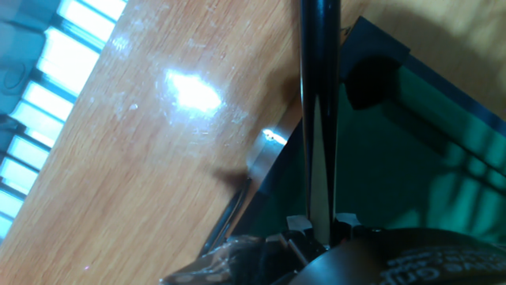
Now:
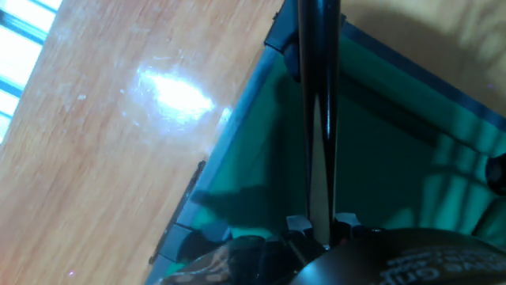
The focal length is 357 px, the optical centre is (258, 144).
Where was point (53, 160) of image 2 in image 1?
[101, 166]
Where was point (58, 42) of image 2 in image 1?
[115, 51]
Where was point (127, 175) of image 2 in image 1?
[172, 185]
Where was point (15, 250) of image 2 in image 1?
[56, 252]
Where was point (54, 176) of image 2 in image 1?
[101, 182]
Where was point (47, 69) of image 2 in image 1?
[102, 77]
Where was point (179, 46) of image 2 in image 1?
[232, 63]
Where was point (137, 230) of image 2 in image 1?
[177, 240]
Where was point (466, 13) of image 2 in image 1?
out of view
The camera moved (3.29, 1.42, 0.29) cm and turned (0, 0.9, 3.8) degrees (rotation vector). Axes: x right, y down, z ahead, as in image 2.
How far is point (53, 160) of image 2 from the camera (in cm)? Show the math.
Same point in image 1: (101, 166)
Lens distortion: small
Corrected for the turn = (101, 166) rotated by (0, -0.9, -3.8) degrees = (96, 177)
Disparity in x = 96 - 53 = 43 px
Pixels from centre = 96 - 258 = -162 px
Depth = (focal length * move right - pixels from centre * move ahead) / disparity = (357 * 3.29 - (-162) * 0.29) / 43 = (1174.53 - (-46.98)) / 43 = 1221.51 / 43 = 28.4 cm
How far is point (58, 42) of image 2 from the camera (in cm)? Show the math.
Same point in image 1: (115, 51)
Lens distortion: small
Corrected for the turn = (115, 51) rotated by (0, -0.9, -3.8) degrees = (103, 60)
Disparity in x = 103 - 58 = 45 px
Pixels from centre = 103 - 258 = -155 px
Depth = (focal length * move right - pixels from centre * move ahead) / disparity = (357 * 3.29 - (-155) * 0.29) / 45 = (1174.53 - (-44.95)) / 45 = 1219.48 / 45 = 27.1 cm
